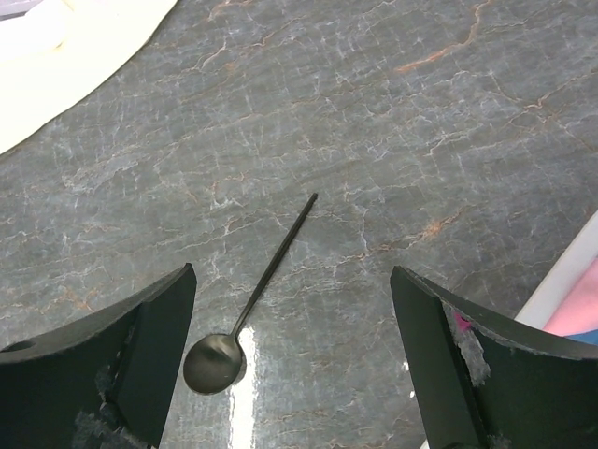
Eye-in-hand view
Looking at the point at [105, 88] and the spoon near [262, 281], the one further back is the point at [105, 88].
The distance from the camera to the point at [356, 404] comes out to 30.5 centimetres.
The point at [165, 224] sits 38.3 centimetres from the camera.
The point at [215, 182] appears at a camera distance of 38.3 centimetres.
Of the point at [579, 275] and the point at [503, 343], the camera is closer to the point at [503, 343].
